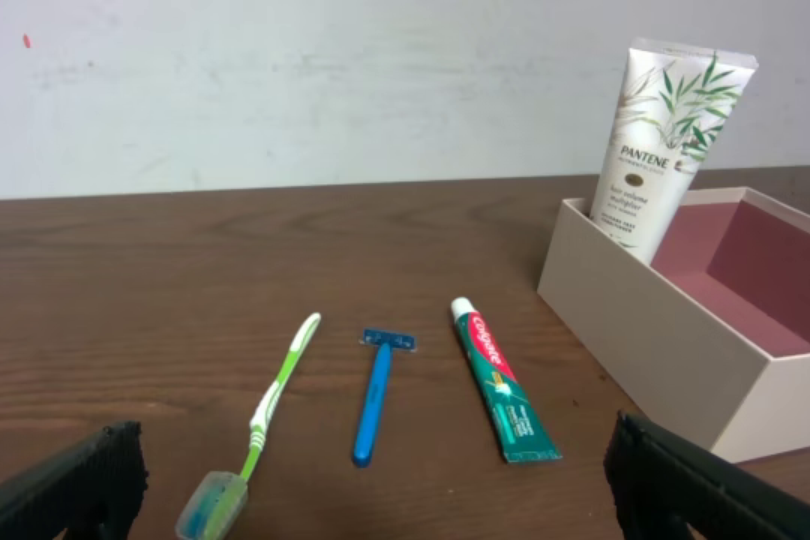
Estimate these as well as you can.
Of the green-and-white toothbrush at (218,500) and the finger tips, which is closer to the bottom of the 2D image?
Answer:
The green-and-white toothbrush at (218,500)
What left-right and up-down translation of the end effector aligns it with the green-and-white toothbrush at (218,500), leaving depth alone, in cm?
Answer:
8cm left, 14cm down
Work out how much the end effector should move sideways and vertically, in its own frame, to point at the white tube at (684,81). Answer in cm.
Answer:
19cm right, 5cm up
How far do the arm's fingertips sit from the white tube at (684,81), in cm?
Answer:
31cm
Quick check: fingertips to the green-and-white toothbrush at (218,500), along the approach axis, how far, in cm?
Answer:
10cm
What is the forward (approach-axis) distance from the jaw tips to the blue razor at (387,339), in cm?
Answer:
23cm
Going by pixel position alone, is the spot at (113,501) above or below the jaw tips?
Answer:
Below
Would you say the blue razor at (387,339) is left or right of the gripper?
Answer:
Right
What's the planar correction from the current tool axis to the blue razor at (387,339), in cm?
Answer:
2cm right, 13cm down
